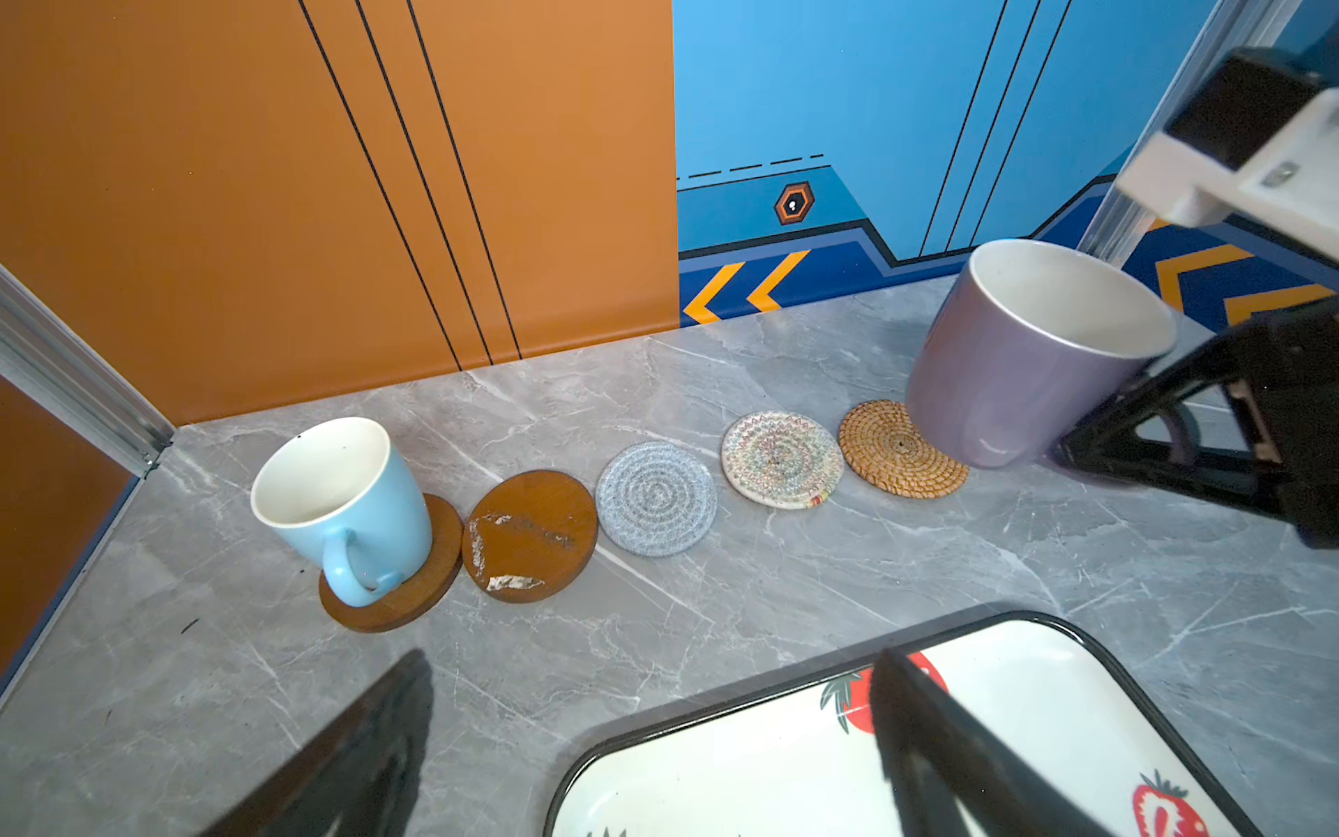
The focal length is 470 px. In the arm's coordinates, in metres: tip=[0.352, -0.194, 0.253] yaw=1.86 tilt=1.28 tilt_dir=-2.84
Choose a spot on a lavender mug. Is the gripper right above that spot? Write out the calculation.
Lavender mug: at (1015, 363)
Going straight down, the gripper lands: below the image
Gap right in the image ≈ 0.163 m
Gap up in the image ≈ 0.131 m
Image right, in the arm's axes = (cos(yaw), sin(yaw)) = (cos(1.86), sin(1.86)) = (-0.285, 0.958)
Image up, in the arm's axes = (-sin(yaw), cos(yaw)) = (-0.958, -0.285)
Move = gap right · image right + gap up · image up = 0.163 · (-0.285, 0.958) + 0.131 · (-0.958, -0.285) = (-0.172, 0.119) m
Goal = tip + move = (0.352, -0.194) + (-0.172, 0.119) = (0.180, -0.075) m
Length of the move = √((-0.172)² + 0.119²) = 0.209 m
Lined up (within 0.02 m)? 0.209 ≥ 0.02, so no
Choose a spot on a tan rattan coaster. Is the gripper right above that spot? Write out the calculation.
Tan rattan coaster: at (895, 448)
Going straight down, the gripper lands: below the image
Gap right in the image ≈ 0.215 m
Gap up in the image ≈ 0.248 m
Image right, in the arm's axes = (cos(yaw), sin(yaw)) = (cos(1.86), sin(1.86)) = (-0.285, 0.958)
Image up, in the arm's axes = (-sin(yaw), cos(yaw)) = (-0.958, -0.285)
Move = gap right · image right + gap up · image up = 0.215 · (-0.285, 0.958) + 0.248 · (-0.958, -0.285) = (-0.299, 0.135) m
Goal = tip + move = (0.352, -0.194) + (-0.299, 0.135) = (0.053, -0.059) m
Length of the move = √((-0.299)² + 0.135²) = 0.328 m
Lined up (within 0.02 m)? 0.328 ≥ 0.02, so no
